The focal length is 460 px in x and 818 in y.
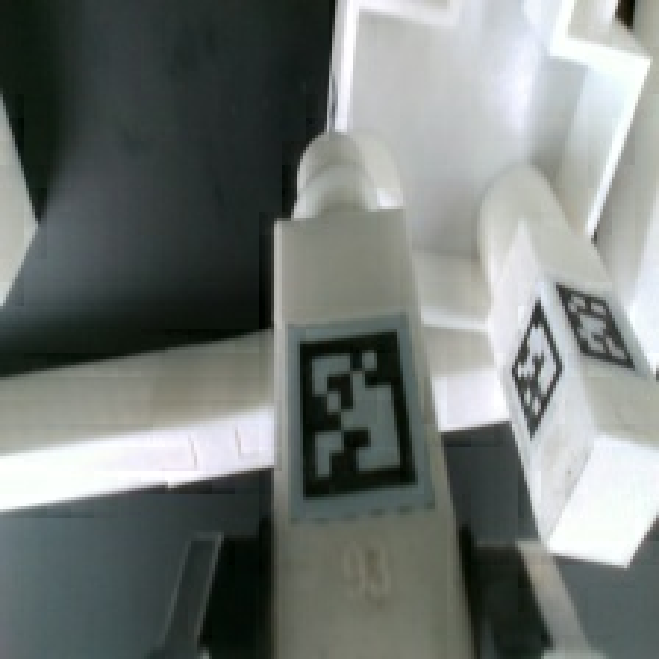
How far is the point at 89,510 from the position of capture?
10.34 inches

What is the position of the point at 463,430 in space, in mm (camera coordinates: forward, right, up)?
(256, 71, -33)

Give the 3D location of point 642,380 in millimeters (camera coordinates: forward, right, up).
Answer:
(135, 89, -9)

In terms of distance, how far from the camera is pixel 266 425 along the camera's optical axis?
20.3 centimetres

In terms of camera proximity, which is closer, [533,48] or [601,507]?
[601,507]

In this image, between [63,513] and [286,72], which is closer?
[286,72]

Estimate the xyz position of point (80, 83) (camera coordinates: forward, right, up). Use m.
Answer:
(0.175, -0.095, 0.051)

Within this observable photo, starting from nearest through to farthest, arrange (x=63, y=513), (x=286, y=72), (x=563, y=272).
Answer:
1. (x=563, y=272)
2. (x=286, y=72)
3. (x=63, y=513)

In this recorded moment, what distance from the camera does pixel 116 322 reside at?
21.6 cm

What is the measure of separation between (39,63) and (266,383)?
0.110 metres

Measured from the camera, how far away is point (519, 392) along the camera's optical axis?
0.496ft

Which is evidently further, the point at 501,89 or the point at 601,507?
the point at 501,89

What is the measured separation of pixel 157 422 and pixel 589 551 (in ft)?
0.541

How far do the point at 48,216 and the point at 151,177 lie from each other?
1.78 inches

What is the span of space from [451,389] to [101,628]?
24.7cm

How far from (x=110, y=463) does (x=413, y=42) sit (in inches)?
6.37

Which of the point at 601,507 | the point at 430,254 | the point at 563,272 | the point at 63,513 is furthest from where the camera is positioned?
the point at 63,513

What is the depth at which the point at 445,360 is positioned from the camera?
19.9 centimetres

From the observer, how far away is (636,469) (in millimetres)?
125

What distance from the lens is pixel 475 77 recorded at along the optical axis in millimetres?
181

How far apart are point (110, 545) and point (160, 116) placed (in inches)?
6.47

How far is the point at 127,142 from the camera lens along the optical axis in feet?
0.605

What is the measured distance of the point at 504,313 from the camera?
165 mm
